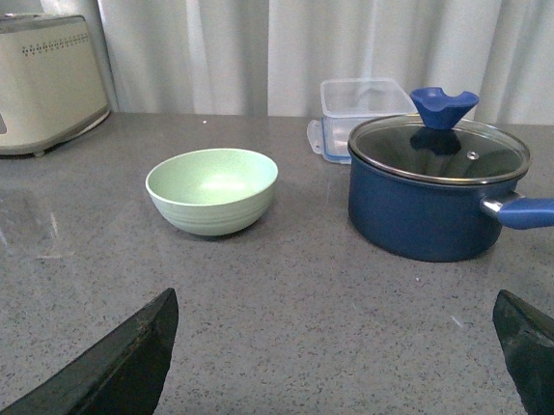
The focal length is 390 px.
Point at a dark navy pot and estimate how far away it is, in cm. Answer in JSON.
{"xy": [433, 185], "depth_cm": 31.1}
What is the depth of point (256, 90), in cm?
76.1
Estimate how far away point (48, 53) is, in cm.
57.2
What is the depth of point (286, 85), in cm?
73.2
